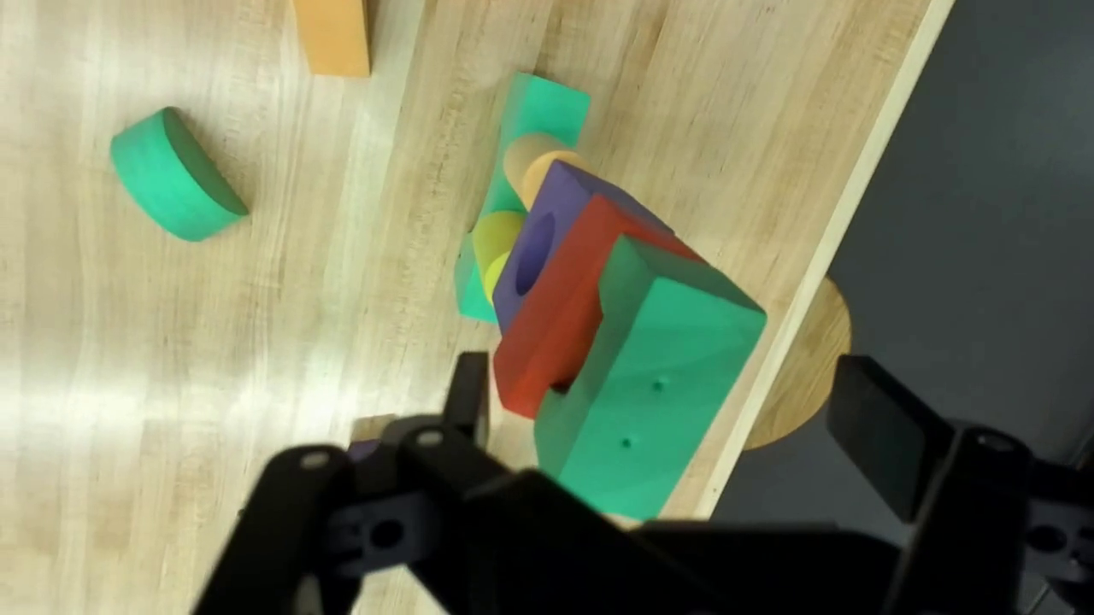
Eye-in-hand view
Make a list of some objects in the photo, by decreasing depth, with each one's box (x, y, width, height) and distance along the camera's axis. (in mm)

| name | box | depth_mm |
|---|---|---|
| round wooden stool | [744, 278, 107, 172] | 1016 |
| orange block | [293, 0, 77, 77] | 369 |
| green rectangular block | [455, 73, 136, 250] | 359 |
| yellow cylinder | [472, 211, 54, 95] | 347 |
| yellow cylinder | [503, 133, 88, 77] | 313 |
| purple block with hole | [493, 161, 181, 173] | 259 |
| orange block | [494, 195, 209, 224] | 207 |
| green rectangular block | [534, 236, 233, 283] | 170 |

